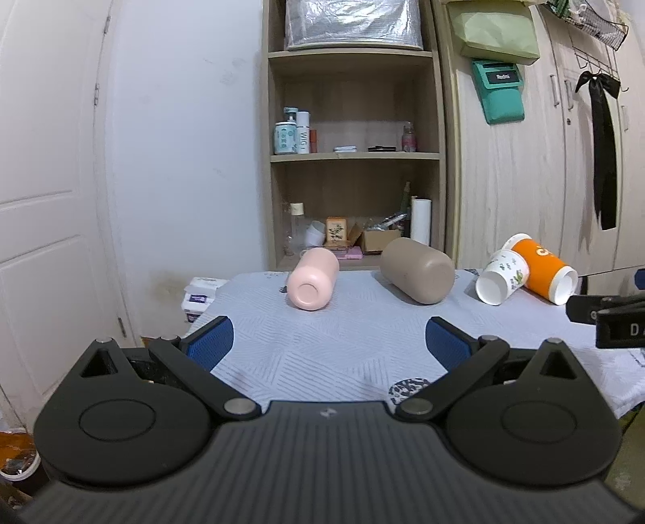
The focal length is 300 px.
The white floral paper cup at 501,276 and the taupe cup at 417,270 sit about 0.12 meters from each other.
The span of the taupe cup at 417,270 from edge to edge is 0.07 meters.
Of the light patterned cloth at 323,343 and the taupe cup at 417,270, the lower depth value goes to the light patterned cloth.
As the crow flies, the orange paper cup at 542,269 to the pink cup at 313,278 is 0.35 meters.
